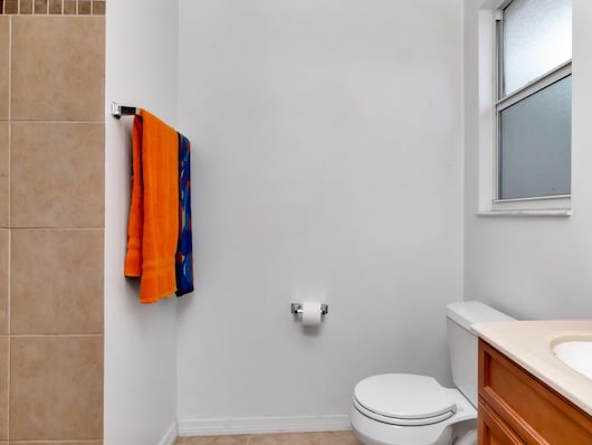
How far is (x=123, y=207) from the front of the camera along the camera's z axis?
4.76 ft

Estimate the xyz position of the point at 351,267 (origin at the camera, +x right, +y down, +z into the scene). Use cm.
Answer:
(31, 25, 204)

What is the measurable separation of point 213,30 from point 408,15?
107 cm

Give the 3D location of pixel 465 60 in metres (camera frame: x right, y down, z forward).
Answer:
(0.94, -0.89, 2.00)

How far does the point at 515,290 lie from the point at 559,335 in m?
0.71

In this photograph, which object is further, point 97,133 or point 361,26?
point 361,26

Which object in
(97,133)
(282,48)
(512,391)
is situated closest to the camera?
(512,391)

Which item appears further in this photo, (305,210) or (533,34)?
(305,210)

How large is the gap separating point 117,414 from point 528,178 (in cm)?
188

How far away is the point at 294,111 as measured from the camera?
2019 millimetres

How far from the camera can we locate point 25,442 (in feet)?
4.40

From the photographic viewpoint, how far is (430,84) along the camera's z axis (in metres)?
2.02

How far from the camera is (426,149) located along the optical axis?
203 centimetres

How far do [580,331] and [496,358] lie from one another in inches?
8.7

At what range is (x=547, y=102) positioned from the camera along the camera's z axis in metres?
1.42

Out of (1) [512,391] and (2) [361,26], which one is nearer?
(1) [512,391]

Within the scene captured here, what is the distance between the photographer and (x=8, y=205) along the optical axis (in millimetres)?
1329

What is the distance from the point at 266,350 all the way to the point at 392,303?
735 mm

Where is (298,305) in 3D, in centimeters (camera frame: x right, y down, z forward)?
(2, 44, 201)

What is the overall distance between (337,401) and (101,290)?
1376 millimetres

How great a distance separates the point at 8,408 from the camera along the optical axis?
1.34m

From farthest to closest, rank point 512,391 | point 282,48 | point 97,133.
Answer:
point 282,48 > point 97,133 > point 512,391

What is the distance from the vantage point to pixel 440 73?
2.02 m
